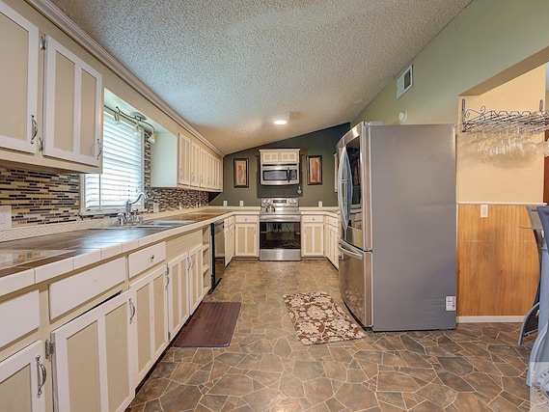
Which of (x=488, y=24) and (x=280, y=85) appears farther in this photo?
(x=280, y=85)

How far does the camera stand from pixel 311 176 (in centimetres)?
553

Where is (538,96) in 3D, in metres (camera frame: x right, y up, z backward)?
(2.37, 0.98, -2.34)

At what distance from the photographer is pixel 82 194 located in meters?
1.98

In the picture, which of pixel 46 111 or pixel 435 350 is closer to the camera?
pixel 46 111

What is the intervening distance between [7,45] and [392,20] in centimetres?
245

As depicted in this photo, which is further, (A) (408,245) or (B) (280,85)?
(B) (280,85)

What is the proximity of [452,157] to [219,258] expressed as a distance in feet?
9.48

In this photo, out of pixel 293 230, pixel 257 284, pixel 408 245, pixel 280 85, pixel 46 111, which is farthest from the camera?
pixel 293 230

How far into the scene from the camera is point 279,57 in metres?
2.31

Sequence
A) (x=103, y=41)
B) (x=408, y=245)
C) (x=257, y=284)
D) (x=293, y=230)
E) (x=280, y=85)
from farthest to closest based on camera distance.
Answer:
(x=293, y=230) → (x=257, y=284) → (x=280, y=85) → (x=408, y=245) → (x=103, y=41)

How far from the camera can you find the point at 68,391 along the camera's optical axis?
1.00 meters

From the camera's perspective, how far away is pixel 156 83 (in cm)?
231

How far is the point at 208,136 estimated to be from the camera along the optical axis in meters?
4.20

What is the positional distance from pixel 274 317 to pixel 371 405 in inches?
48.7

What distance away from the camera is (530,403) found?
1.43 m

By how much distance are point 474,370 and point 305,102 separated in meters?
3.21

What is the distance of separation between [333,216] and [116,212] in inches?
121

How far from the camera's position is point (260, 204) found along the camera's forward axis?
561 centimetres

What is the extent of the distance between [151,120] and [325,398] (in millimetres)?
2651

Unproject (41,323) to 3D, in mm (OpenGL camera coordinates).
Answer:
(-794, -402, -909)

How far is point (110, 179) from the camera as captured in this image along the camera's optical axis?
92.3 inches

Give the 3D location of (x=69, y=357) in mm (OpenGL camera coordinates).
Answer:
(-779, -577, -1012)
